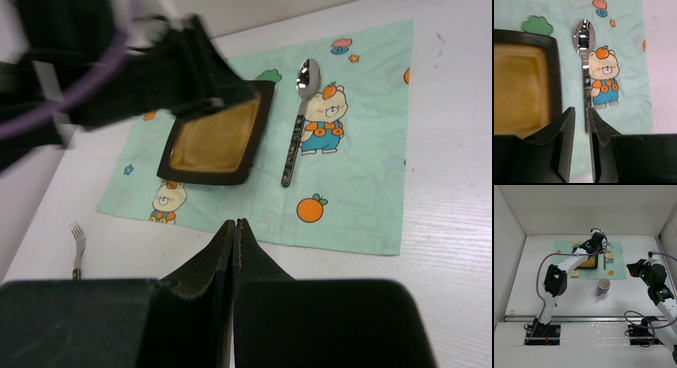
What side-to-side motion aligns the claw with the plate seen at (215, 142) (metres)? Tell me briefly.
Best guess: 0.048 m left.
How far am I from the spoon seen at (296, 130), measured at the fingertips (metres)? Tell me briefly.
It measures 0.331 m.
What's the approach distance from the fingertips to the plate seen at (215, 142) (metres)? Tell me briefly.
Approximately 0.317 m.
